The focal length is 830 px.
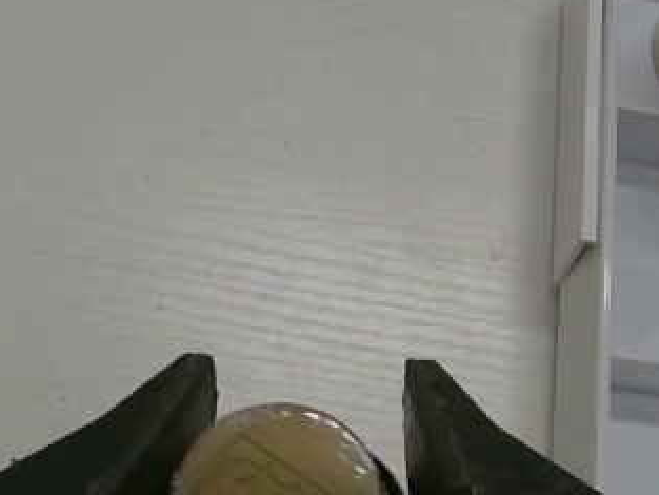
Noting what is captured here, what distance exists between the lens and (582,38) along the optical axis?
0.274m

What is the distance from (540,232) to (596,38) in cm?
6.6

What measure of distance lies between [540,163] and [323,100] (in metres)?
0.081

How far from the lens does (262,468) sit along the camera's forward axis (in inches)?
4.15

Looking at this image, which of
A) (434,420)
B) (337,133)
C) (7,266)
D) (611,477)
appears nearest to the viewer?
(434,420)

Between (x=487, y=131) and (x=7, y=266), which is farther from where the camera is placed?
(x=487, y=131)

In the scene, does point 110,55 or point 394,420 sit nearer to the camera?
point 394,420

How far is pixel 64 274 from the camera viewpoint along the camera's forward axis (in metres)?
0.272

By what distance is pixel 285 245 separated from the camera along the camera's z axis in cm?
27.9

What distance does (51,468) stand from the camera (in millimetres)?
91

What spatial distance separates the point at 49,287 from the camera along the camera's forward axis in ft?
0.886

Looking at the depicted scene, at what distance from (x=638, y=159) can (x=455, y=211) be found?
6.5 cm

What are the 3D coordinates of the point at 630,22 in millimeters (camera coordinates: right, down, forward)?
(112, -83, 308)

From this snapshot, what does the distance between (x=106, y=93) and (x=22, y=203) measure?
5.0 cm

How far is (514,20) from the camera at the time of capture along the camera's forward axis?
12.53 inches

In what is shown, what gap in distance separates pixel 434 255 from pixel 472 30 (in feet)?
0.307

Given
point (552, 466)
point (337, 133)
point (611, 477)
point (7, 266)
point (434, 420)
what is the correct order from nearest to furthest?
point (552, 466) < point (434, 420) < point (611, 477) < point (7, 266) < point (337, 133)

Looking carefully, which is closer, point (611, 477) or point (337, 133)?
point (611, 477)

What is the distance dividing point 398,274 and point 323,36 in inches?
3.83

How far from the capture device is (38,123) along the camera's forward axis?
292 millimetres

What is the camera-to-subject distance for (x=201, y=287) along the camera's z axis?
0.893ft

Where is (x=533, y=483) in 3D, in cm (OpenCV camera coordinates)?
(2.2, 2.5, 8.7)

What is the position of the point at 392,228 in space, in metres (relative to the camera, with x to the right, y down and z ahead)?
(0.022, -0.006, 0.283)
